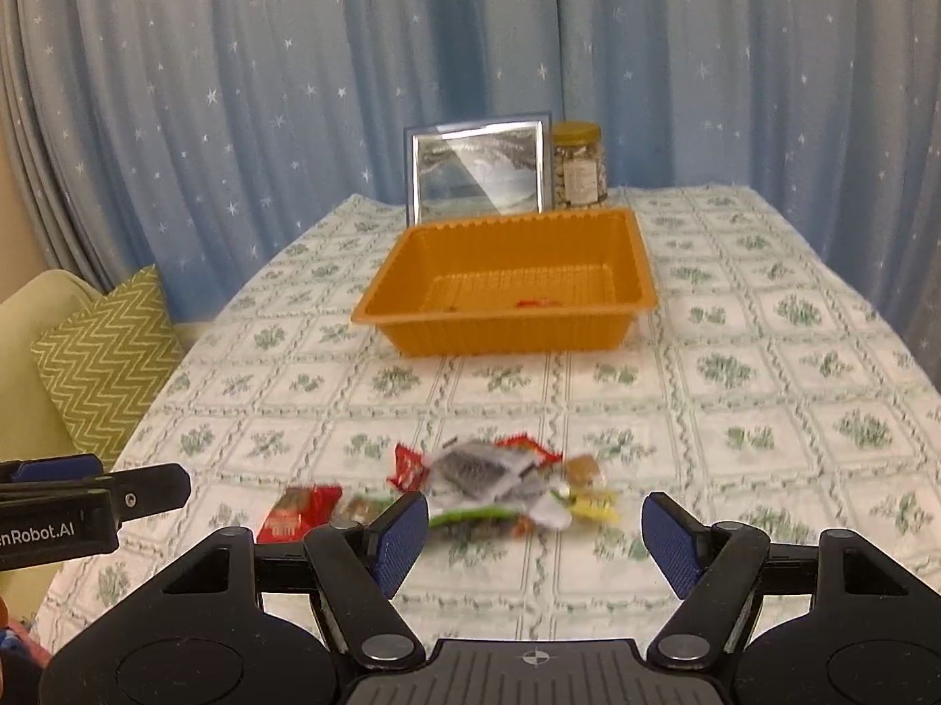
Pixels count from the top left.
I'm curious how wide the tray is. Measure in millimeters. A rough figure will do. Say it as you would aloud.
two hundred seventy-two millimetres

What's the as-the-crow-flies distance from the tray at x=448, y=290 to the gold lid at x=564, y=131, in millimeters? A rough figure will do. Say it as you would aloud.
three hundred eleven millimetres

Distance from camera: which is greater, the gold lid or the tray?
the gold lid

